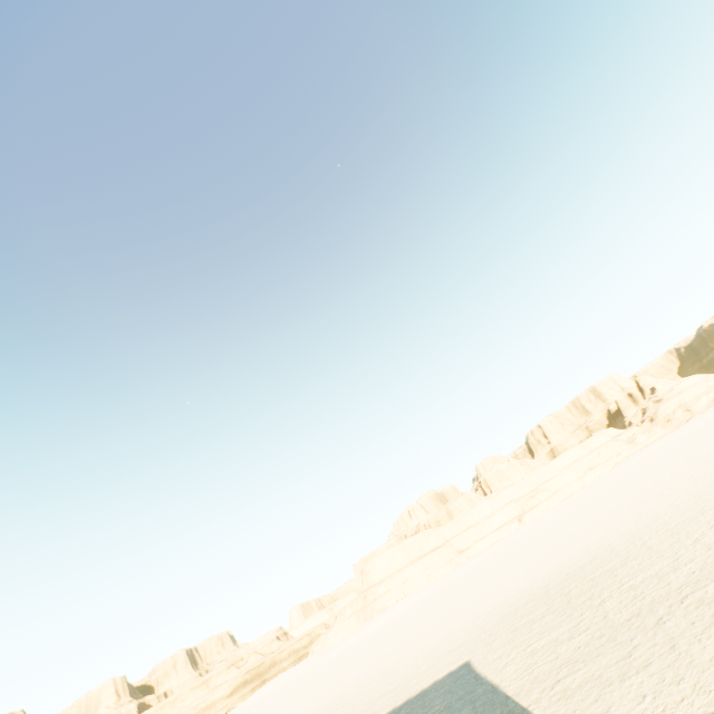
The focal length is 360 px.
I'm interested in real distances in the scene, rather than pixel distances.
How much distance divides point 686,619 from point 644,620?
1.30m

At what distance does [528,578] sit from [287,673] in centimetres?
6905

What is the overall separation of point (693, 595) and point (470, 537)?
79588mm

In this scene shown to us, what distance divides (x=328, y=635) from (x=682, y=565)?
82311 millimetres

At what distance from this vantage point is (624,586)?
11617mm

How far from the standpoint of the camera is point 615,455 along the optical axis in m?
79.2

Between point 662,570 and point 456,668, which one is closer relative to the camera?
point 662,570

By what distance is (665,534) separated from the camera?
14.1 meters

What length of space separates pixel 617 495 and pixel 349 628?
2374 inches

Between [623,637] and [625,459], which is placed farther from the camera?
[625,459]

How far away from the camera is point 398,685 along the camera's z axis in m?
16.5

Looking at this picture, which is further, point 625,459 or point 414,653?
point 625,459

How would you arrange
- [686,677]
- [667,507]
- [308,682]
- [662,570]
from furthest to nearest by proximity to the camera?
[308,682], [667,507], [662,570], [686,677]

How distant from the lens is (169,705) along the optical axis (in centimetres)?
7756

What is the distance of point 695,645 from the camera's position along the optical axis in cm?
675

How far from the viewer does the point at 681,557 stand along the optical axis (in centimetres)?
1109

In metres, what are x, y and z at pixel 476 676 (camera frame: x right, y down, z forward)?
(3.98, 10.60, 11.84)

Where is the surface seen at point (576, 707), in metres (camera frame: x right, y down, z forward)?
(4.37, 7.00, 7.12)

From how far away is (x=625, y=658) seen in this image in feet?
25.3

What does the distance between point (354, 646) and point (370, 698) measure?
39.2 m

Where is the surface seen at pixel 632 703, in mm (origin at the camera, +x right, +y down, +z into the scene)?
(4854, 6114, 6301)

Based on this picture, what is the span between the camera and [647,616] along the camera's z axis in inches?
349

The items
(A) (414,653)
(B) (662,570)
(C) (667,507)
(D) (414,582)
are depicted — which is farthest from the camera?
(D) (414,582)
